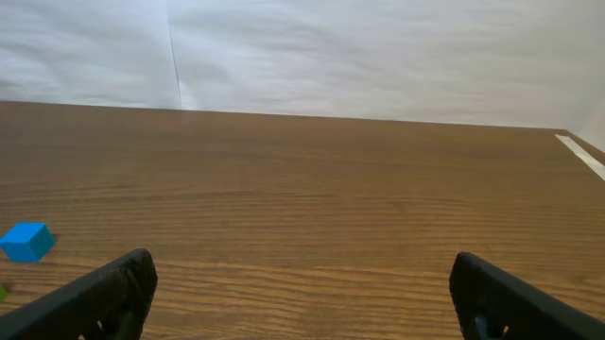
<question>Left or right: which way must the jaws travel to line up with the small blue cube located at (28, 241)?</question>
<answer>left</answer>
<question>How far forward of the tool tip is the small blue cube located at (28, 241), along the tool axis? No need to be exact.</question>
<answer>about 147mm</answer>
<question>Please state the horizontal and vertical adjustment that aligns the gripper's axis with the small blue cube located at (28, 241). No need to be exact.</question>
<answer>260mm to the left, then 120mm down</answer>
